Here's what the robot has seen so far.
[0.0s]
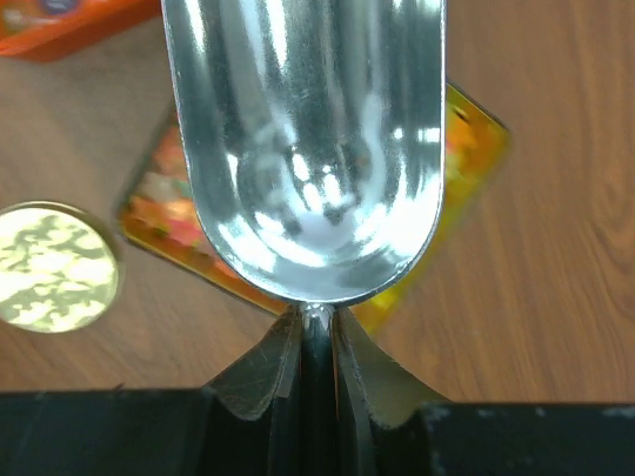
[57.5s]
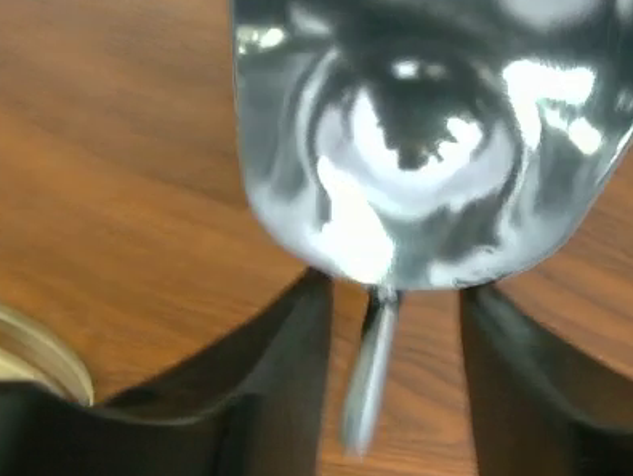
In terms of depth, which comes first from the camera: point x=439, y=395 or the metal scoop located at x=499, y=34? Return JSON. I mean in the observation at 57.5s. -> {"estimate": "metal scoop located at x=499, y=34"}
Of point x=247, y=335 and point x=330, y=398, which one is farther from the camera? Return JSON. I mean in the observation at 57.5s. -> {"estimate": "point x=330, y=398"}
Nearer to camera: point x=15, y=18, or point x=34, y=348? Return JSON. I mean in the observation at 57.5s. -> {"estimate": "point x=15, y=18"}
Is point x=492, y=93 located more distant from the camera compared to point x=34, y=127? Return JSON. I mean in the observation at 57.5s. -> {"estimate": false}
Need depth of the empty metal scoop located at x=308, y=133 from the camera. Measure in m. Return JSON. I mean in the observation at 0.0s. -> {"estimate_m": 0.11}
